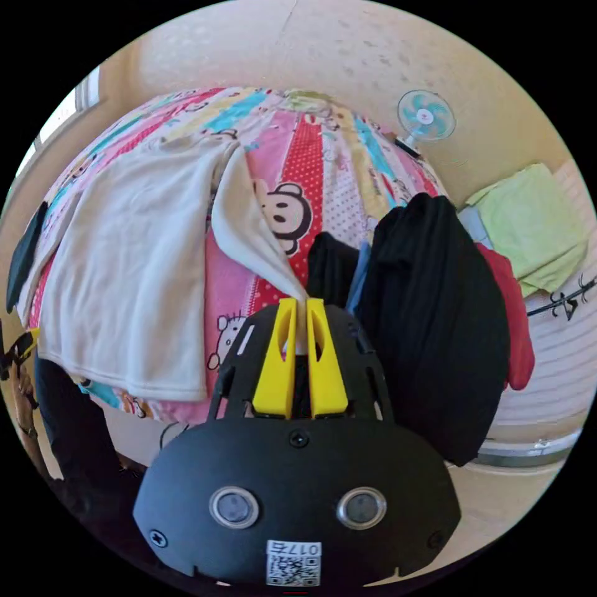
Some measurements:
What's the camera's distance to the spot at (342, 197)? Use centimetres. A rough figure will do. Maybe 44 cm.
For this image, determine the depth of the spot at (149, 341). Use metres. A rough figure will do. Its depth is about 0.22 m.
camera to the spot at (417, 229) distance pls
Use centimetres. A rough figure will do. Maybe 21 cm.
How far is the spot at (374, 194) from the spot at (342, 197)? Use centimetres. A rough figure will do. Best guess: 15 cm.
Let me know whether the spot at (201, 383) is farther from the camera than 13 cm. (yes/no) yes
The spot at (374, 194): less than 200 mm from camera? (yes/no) no
